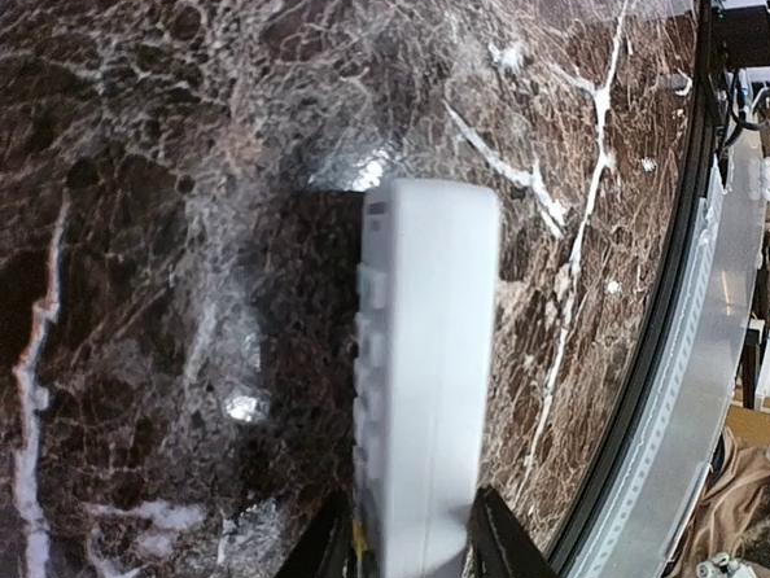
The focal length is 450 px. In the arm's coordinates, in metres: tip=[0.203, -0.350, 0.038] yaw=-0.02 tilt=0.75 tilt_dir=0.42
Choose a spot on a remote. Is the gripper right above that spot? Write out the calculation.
Remote: at (428, 373)
Spot straight below the gripper: (414, 508)
Error right in the picture ≈ -0.004 m
Error up in the picture ≈ 0.038 m
Picture right, in the arm's axes = (cos(yaw), sin(yaw)) = (cos(-0.02), sin(-0.02)) = (1.000, -0.020)
Picture up, in the arm's axes = (-sin(yaw), cos(yaw)) = (0.020, 1.000)
Move = error right × picture right + error up × picture up = -0.004 × (1.000, -0.020) + 0.038 × (0.020, 1.000) = (-0.003, 0.038) m
Target = tip + move = (0.203, -0.350) + (-0.003, 0.038) = (0.200, -0.312) m
Distance to move = √((-0.003)² + 0.038²) = 0.038 m
Lined up (within 0.02 m)? 0.038 ≥ 0.02, so no
